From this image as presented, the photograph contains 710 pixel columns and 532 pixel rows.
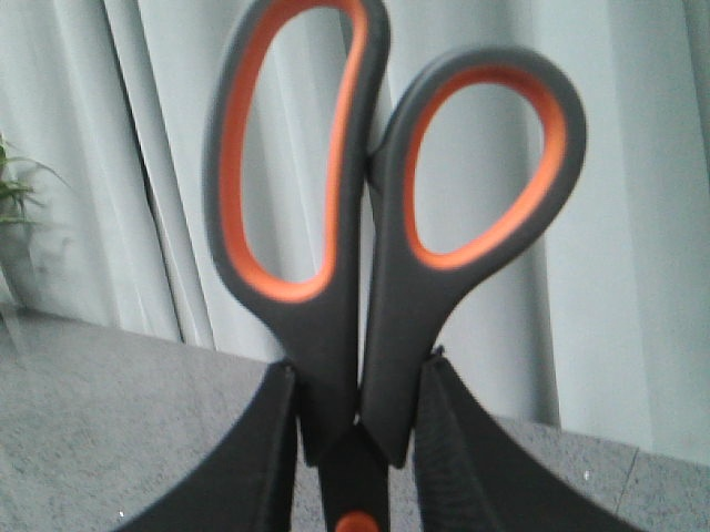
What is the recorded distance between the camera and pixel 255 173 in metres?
0.618

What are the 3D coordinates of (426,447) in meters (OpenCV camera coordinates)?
(0.012, 0.034, 0.096)

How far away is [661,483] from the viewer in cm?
37.9

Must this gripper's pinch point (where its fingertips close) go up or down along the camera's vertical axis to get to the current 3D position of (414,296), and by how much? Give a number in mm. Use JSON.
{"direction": "up", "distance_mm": 22}

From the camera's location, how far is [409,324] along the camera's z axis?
0.407ft

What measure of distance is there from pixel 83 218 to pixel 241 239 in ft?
2.590

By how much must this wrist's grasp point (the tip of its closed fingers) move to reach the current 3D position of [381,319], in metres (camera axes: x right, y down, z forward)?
(0.004, -0.017, 0.007)

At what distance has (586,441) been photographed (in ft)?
1.419

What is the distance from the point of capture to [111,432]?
53.3 cm

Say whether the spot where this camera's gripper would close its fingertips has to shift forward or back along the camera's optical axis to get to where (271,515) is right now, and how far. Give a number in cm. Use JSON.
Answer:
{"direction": "back", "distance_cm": 4.5}

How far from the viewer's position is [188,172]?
24.60 inches

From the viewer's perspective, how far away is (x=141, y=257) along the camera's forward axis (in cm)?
73.3

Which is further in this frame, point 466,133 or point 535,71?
point 466,133

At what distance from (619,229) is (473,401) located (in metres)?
0.332

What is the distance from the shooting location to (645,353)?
0.397m

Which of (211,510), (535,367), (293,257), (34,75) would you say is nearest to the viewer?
(211,510)

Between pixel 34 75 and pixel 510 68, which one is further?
pixel 34 75

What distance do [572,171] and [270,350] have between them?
0.568 m

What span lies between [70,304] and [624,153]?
86.5cm

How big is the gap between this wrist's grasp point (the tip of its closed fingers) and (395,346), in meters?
0.014

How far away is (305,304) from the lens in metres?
0.120

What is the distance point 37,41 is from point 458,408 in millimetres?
848

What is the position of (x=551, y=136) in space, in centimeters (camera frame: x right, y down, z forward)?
(4.5, -2.8, 12.9)

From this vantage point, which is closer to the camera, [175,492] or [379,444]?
[175,492]

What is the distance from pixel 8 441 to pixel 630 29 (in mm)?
643

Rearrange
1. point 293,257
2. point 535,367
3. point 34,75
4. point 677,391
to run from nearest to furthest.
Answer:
point 677,391, point 535,367, point 293,257, point 34,75

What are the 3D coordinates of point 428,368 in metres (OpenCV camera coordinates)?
(0.014, 0.022, 0.106)
